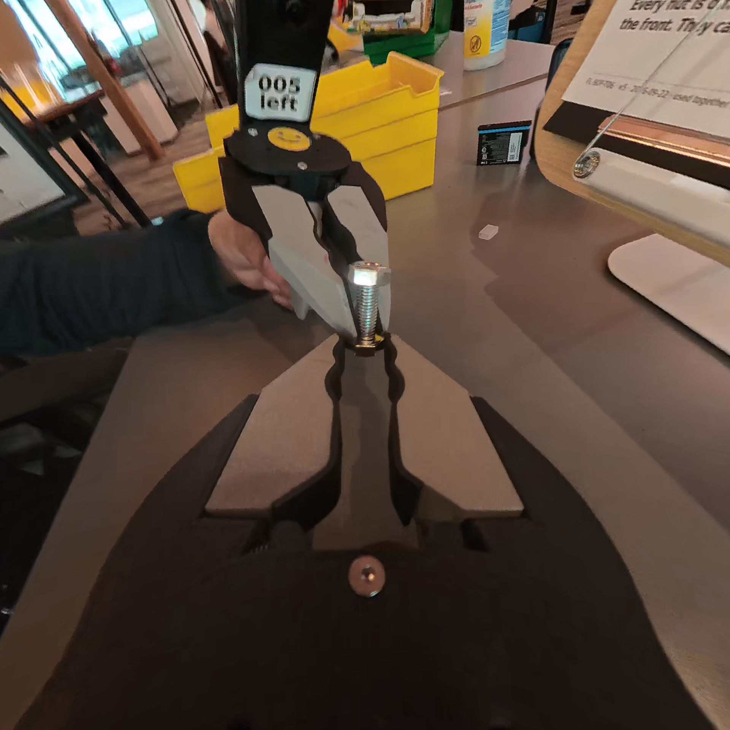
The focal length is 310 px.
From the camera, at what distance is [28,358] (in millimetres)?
653

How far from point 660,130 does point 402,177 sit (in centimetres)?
26.6

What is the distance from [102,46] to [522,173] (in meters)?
5.884

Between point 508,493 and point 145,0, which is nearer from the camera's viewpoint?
point 508,493

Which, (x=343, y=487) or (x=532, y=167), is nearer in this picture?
(x=343, y=487)

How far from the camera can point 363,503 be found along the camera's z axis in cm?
16.7

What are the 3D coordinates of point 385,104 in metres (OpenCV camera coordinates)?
(0.020, -0.254, 0.299)

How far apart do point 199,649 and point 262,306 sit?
0.950 ft

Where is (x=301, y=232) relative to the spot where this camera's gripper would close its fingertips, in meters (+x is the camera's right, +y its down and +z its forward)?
(-0.032, -0.053, 0.002)

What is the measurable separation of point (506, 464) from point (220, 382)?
23.3 cm

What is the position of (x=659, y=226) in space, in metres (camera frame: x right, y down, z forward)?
(0.138, -0.065, 0.143)

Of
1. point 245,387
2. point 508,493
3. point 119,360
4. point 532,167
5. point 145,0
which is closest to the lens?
point 508,493

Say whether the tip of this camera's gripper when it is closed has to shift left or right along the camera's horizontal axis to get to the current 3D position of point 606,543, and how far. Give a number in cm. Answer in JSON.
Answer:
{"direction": "right", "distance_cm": 4.7}

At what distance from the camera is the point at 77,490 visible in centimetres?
21.5

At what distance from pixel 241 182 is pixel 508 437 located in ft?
0.592

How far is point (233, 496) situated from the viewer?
6.6 cm

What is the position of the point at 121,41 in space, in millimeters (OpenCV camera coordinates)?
(-3408, -4518, 4280)

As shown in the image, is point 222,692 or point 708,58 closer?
point 222,692

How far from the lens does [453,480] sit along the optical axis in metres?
0.070

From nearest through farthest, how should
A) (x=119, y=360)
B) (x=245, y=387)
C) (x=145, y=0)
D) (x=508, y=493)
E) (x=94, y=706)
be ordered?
(x=94, y=706), (x=508, y=493), (x=245, y=387), (x=119, y=360), (x=145, y=0)

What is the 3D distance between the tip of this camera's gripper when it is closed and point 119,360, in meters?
0.413

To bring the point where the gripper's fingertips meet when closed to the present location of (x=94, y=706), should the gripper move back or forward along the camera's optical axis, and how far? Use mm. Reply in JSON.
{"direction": "back", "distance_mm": 116}

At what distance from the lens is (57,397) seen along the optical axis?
1.262 ft

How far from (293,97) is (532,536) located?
244mm

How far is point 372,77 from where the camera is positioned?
43.6cm

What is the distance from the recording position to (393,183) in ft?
1.198

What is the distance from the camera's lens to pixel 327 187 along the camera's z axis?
0.614 ft
